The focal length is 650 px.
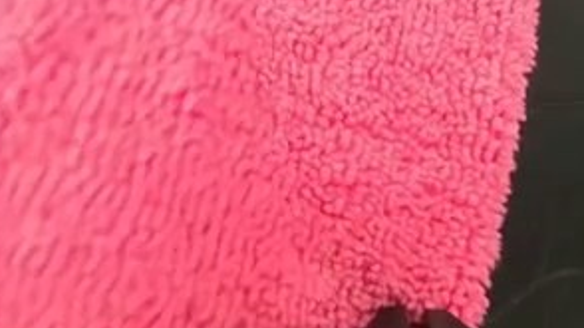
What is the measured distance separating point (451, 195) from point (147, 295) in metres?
0.053

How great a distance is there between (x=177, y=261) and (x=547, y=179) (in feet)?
0.238

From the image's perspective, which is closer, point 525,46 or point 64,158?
point 64,158

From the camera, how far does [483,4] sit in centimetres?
12.4

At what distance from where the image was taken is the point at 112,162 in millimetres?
99

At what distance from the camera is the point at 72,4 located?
0.338 feet

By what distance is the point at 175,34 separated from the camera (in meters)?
0.107

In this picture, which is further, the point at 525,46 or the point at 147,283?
the point at 525,46

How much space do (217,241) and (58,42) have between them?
0.038 metres

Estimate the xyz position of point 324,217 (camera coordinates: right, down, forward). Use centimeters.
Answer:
(0.5, 0.9, 10.4)

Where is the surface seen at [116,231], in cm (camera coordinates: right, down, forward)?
(-2.5, 1.0, 9.6)

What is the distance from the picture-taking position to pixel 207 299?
0.316 feet

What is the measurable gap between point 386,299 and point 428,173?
2.3 centimetres

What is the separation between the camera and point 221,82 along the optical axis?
10.6 cm

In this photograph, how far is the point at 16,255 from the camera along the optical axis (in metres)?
0.093

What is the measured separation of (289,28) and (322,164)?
2.4 cm

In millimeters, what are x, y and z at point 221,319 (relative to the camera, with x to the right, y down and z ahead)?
(-10, 23, 96)

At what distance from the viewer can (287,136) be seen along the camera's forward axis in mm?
107

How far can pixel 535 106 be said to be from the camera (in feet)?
0.415

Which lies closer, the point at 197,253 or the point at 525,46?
the point at 197,253
